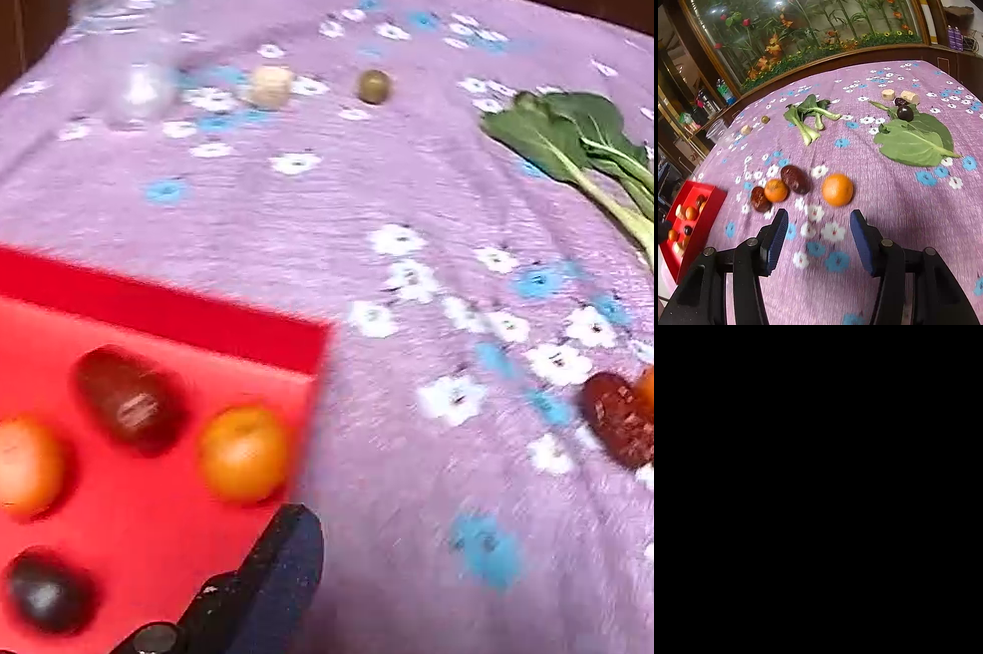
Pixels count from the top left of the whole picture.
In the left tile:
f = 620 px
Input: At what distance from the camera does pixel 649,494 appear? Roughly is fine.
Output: about 21 cm
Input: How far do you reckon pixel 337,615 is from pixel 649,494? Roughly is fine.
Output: about 13 cm
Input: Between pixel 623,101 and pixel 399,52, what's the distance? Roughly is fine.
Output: about 20 cm
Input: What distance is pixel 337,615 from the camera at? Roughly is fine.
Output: about 18 cm
